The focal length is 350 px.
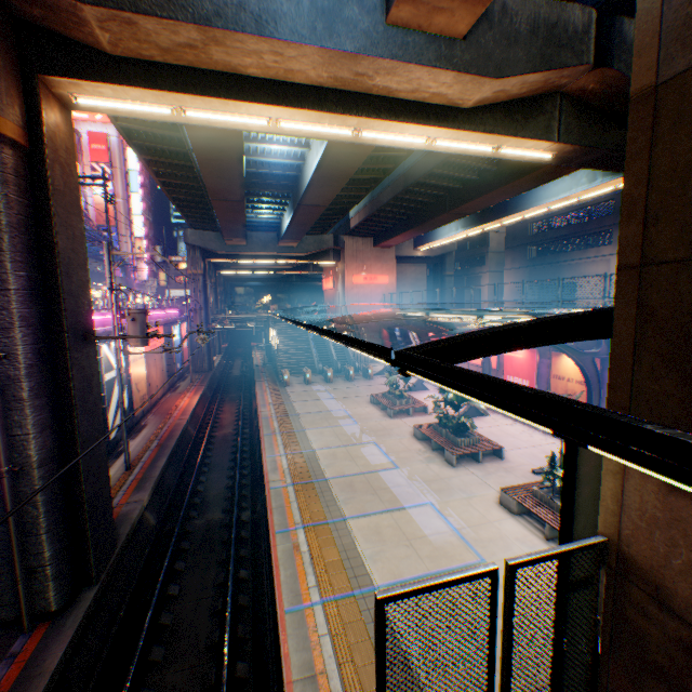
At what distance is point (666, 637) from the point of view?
3.06 metres

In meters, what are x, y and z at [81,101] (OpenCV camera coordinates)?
(-6.49, -6.02, 8.50)

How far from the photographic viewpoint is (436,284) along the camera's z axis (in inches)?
1834

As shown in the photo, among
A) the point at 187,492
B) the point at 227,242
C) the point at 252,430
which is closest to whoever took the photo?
the point at 187,492

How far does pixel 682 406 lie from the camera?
9.39ft

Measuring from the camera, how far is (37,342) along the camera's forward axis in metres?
7.80

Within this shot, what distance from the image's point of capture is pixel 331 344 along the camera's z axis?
3969 cm

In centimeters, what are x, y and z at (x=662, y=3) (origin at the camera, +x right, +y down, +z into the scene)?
(262, -283, 286)

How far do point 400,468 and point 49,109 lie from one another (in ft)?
52.5

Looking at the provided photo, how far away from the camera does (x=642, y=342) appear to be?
123 inches

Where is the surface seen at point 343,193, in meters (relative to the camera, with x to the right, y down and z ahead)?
(-0.20, -11.23, 25.41)

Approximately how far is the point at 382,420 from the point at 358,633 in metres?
14.2

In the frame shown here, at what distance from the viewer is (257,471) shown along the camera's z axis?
1745 cm

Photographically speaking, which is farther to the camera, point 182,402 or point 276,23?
point 182,402

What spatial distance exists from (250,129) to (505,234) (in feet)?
158

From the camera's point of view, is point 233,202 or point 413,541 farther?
point 233,202

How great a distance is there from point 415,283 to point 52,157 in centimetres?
4205

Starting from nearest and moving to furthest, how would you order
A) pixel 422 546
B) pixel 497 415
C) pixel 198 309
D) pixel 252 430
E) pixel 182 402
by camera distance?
pixel 422 546 < pixel 497 415 < pixel 252 430 < pixel 182 402 < pixel 198 309

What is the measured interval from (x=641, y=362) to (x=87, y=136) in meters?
71.1

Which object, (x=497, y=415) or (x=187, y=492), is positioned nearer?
(x=187, y=492)

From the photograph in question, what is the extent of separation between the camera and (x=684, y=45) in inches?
107

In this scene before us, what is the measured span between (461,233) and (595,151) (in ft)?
71.4

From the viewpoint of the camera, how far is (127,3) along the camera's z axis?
6828 mm
